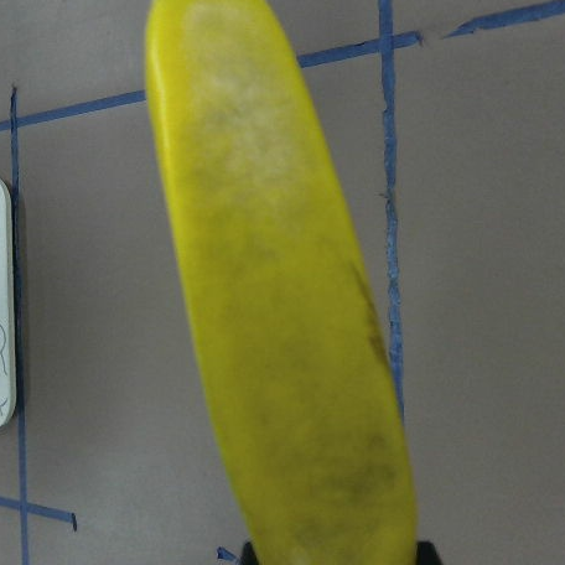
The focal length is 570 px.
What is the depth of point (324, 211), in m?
0.134
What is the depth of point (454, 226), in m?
0.394
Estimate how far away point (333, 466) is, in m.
0.123
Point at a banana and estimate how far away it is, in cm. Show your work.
Location: (294, 372)
Opposite edges: (183, 294), (359, 251)
Span in pixels = √((359 − 183)² + (294 − 251)²) = 181 px
Actual span ≈ 4.2 cm
Distance = focal length × actual span / span in pixels = 570 × 4.2 / 181 = 13.2 cm
